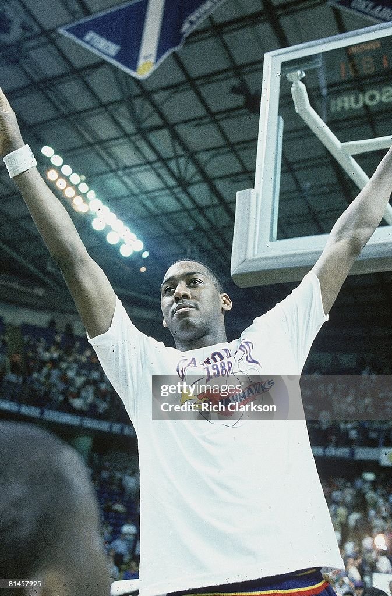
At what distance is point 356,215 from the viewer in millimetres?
2092

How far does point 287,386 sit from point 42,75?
8871 mm

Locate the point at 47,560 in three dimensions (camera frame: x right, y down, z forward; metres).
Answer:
(-0.15, 0.27, 0.57)

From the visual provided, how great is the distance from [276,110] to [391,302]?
10662 millimetres

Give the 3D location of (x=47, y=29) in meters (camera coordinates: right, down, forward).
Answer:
(-2.25, -4.07, 8.41)

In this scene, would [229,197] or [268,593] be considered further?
[229,197]

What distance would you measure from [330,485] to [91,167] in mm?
7969

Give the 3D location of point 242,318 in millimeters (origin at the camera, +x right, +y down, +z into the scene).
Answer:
(1255, 541, 14938)

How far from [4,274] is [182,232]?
539 centimetres

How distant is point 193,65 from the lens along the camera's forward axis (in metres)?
8.62

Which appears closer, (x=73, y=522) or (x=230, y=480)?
(x=73, y=522)

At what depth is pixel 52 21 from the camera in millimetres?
8273

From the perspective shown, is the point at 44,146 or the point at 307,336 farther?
the point at 44,146

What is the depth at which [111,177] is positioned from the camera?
11125 mm

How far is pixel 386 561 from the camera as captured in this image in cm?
726

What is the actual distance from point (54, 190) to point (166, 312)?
7652mm

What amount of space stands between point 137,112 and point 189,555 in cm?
908

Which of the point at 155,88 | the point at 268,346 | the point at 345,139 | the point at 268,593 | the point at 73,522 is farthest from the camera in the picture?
the point at 155,88

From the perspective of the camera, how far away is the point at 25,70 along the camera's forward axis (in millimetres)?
9117

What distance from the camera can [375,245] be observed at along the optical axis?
2156mm

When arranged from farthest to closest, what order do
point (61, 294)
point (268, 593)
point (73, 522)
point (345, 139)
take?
1. point (61, 294)
2. point (345, 139)
3. point (268, 593)
4. point (73, 522)

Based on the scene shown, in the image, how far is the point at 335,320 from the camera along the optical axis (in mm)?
14789

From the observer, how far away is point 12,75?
9.22m
